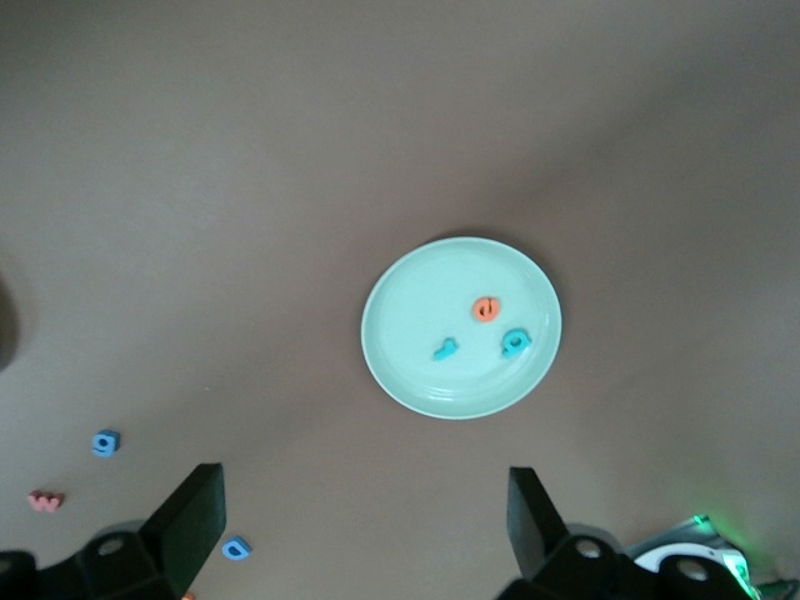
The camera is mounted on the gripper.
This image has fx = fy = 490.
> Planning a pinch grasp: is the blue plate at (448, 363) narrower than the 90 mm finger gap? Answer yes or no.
no
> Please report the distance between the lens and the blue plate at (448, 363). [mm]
about 513 mm
